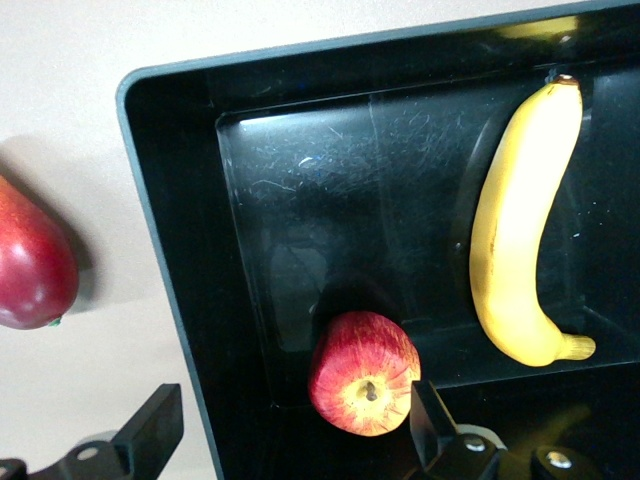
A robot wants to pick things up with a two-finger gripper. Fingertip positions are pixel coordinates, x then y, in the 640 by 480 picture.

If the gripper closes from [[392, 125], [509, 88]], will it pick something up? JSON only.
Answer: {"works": false, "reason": "misses"}

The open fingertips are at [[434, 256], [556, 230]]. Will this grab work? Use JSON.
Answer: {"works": true}

